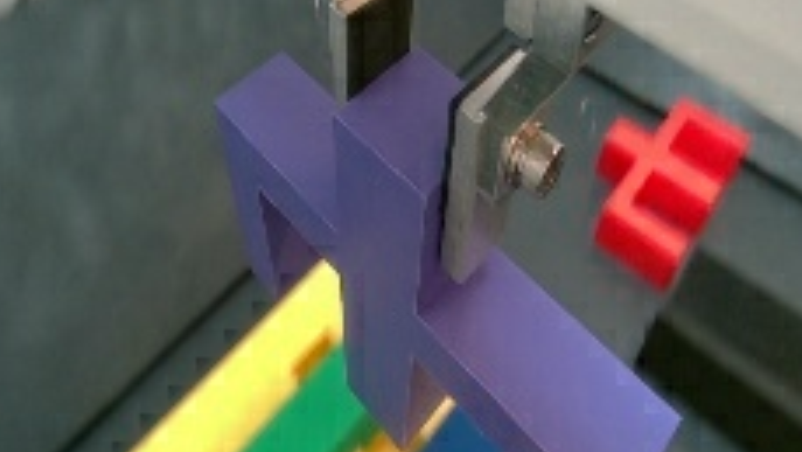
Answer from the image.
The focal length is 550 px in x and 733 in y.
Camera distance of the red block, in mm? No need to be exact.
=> 474 millimetres, roughly.
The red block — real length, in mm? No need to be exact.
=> It measures roughly 156 millimetres.
